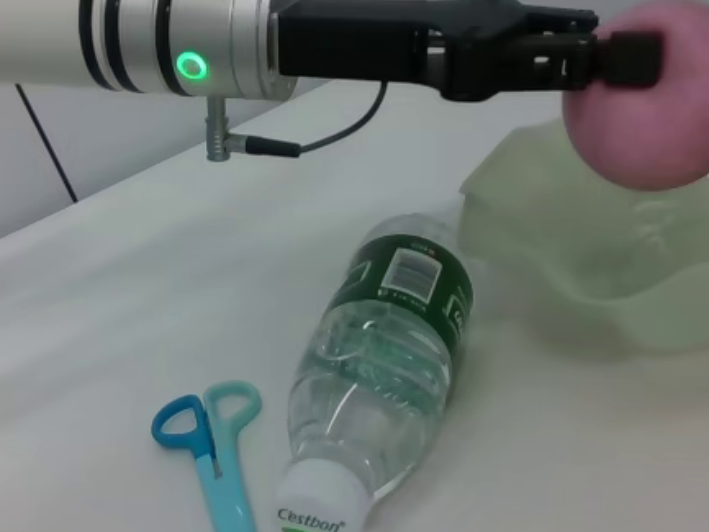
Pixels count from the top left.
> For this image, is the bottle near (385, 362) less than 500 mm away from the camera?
yes
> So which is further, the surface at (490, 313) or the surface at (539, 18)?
the surface at (490, 313)
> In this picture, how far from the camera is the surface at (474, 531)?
354 mm
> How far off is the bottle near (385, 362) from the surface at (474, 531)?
69 mm
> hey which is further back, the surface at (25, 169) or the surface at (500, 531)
the surface at (25, 169)
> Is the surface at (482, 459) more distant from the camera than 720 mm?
no
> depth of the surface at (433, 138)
691 mm
